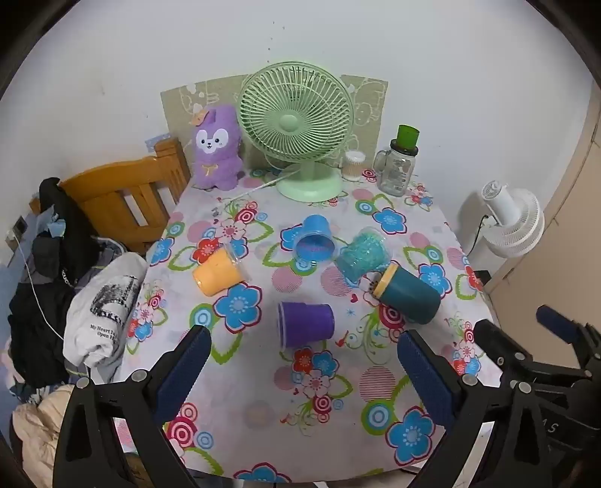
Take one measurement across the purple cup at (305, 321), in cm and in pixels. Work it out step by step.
True size ≈ 5.5 cm
Edge pixels: (304, 303), (307, 343)
Size in pixels = sqrt((307 - 304)^2 + (343 - 303)^2) = 40 px
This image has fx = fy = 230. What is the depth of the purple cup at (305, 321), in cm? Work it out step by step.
Distance = focal length * true size / size in pixels = 230 * 5.5 / 40 = 31.6 cm
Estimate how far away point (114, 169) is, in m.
0.506
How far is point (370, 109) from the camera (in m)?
0.502
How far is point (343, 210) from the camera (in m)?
0.524
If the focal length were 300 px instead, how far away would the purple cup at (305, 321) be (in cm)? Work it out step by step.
Distance = focal length * true size / size in pixels = 300 * 5.5 / 40 = 41.2 cm
